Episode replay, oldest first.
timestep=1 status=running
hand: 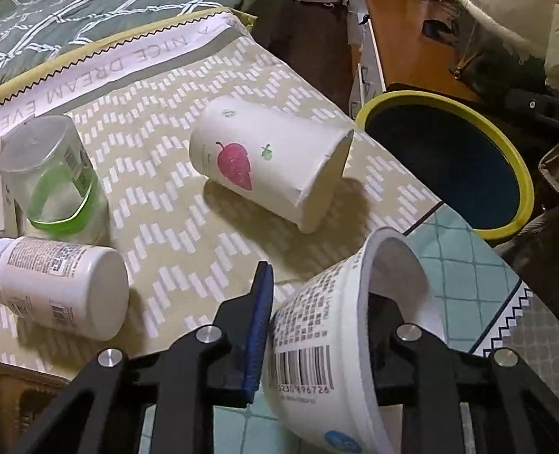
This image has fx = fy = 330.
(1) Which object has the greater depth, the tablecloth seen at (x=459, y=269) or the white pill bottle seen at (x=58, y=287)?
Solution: The tablecloth
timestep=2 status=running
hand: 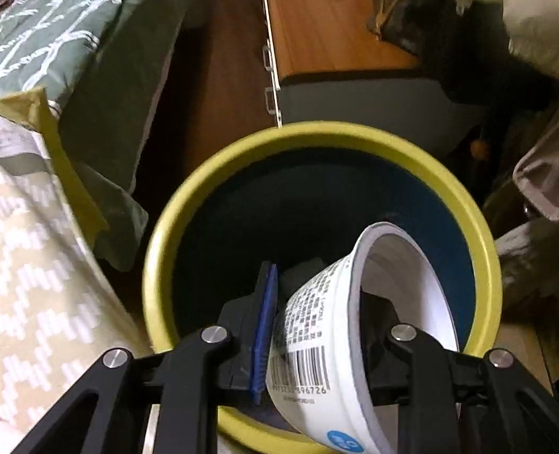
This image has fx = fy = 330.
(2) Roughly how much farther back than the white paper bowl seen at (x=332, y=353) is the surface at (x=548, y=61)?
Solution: 8.1 cm
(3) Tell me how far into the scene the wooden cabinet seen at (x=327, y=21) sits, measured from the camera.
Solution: 55.9 cm
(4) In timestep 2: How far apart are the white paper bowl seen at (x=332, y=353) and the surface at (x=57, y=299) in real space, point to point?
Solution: 15.2 cm
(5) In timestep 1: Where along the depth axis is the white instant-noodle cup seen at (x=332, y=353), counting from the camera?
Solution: 7.2 cm
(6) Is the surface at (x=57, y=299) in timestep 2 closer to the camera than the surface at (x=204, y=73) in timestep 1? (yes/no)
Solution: Yes
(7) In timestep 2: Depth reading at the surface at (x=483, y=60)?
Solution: 26.4 cm
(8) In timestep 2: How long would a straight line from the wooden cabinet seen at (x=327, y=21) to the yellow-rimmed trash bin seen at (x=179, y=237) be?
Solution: 56.7 cm
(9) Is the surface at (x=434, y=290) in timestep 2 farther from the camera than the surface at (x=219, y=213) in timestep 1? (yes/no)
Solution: No
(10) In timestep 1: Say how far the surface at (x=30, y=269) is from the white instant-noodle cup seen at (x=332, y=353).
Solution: 14.3 cm
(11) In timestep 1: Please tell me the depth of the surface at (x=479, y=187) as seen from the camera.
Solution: 39.9 cm
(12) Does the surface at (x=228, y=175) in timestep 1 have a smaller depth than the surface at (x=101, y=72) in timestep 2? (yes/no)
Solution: Yes
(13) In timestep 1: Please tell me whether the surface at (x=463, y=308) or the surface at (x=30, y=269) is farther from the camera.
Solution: The surface at (x=463, y=308)
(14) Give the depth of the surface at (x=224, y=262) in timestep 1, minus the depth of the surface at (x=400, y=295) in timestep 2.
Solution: 4.8 cm
